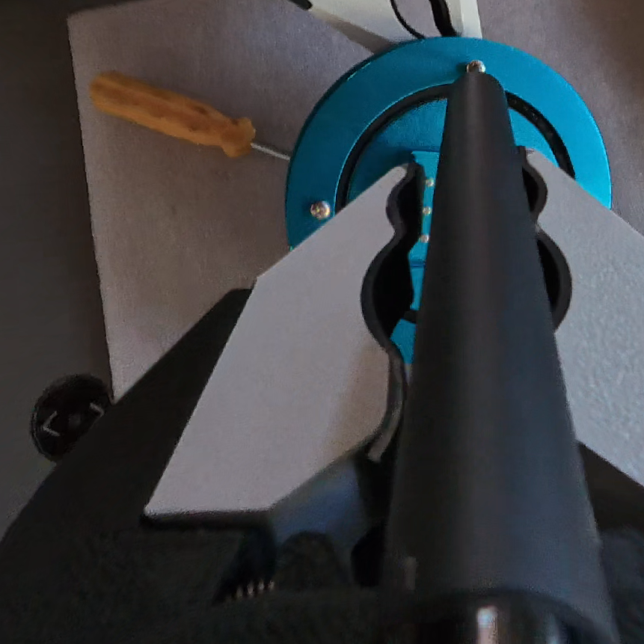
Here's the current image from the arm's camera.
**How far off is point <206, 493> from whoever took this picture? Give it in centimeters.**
7.4

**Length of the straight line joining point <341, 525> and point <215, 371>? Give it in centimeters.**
2.6

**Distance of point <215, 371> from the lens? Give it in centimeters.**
8.8

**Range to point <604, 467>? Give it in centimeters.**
6.6

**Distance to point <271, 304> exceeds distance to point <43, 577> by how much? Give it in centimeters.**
2.5

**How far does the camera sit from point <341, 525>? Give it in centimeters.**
7.7

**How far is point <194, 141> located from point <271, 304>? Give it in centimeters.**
19.4

